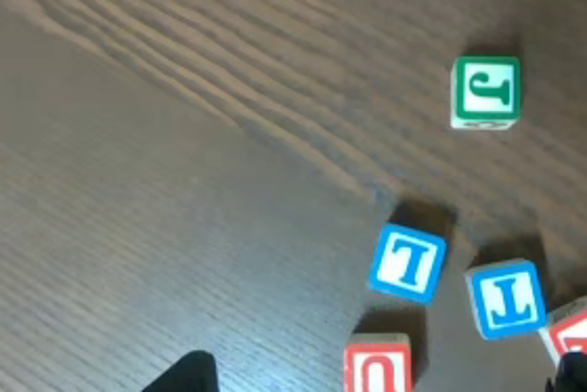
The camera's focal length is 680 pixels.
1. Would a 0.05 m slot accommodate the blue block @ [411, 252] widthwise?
Yes
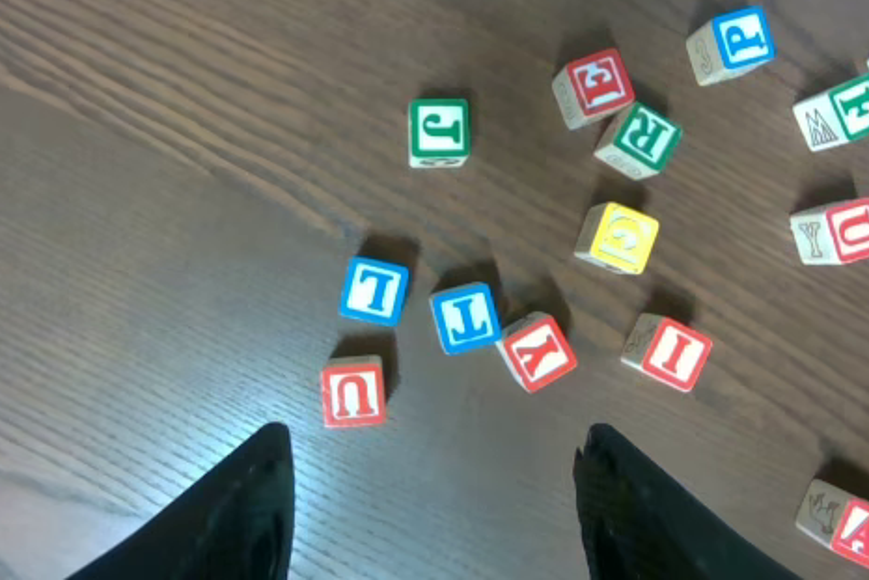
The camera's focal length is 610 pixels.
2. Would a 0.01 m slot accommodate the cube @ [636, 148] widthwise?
No
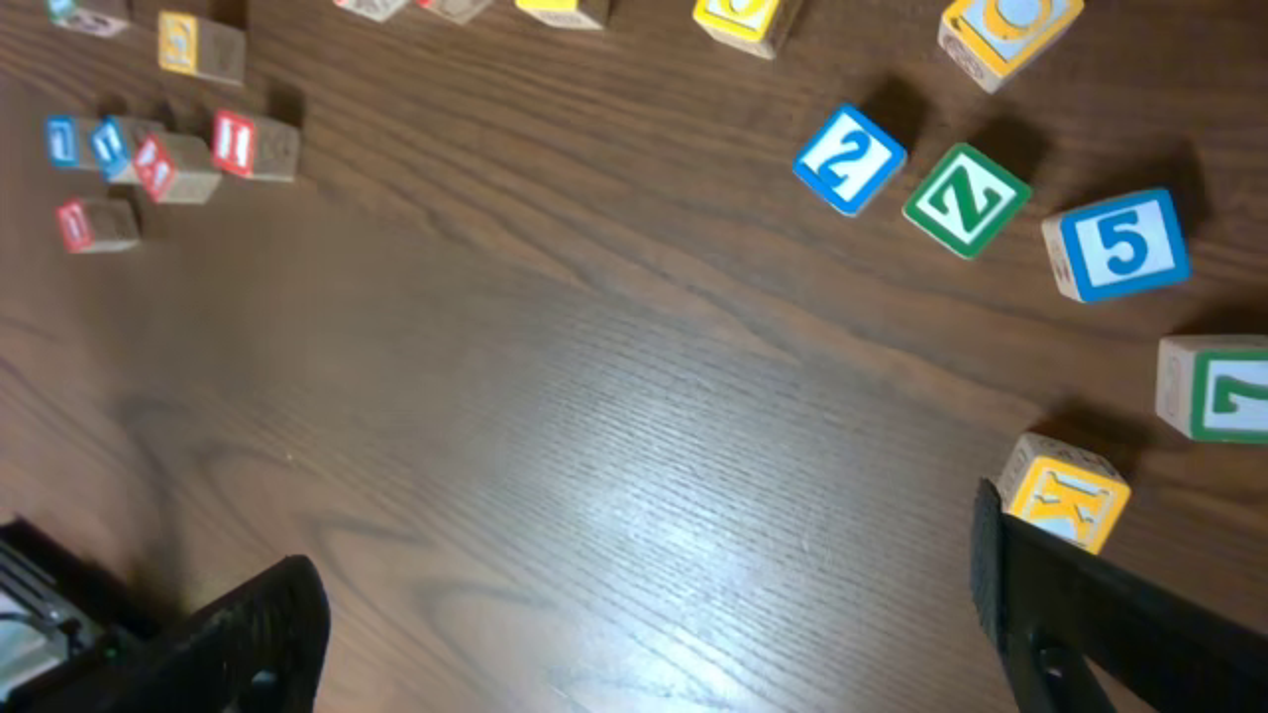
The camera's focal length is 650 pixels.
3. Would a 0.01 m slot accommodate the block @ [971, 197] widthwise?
No
